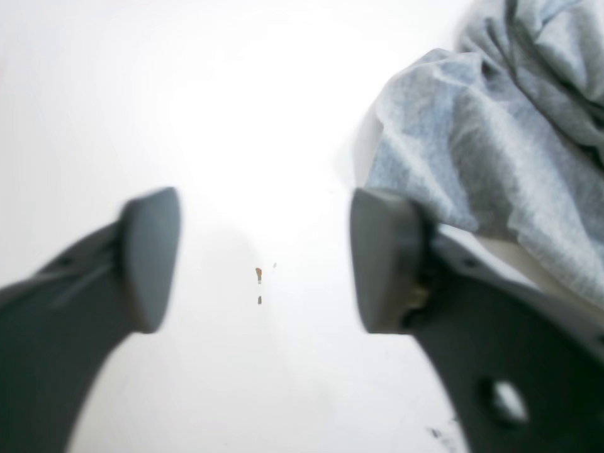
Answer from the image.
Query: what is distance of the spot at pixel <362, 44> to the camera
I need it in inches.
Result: I'd estimate 11.6 in.
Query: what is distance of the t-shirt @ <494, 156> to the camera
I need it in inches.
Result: I'd estimate 8.7 in.
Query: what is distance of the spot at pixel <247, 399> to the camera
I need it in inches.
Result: I'd estimate 6.8 in.
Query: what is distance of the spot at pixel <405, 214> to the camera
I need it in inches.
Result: I'd estimate 3.3 in.
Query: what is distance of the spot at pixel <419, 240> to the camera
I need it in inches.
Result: I'd estimate 3.2 in.
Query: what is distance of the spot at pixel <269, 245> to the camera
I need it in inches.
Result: I'd estimate 8.4 in.
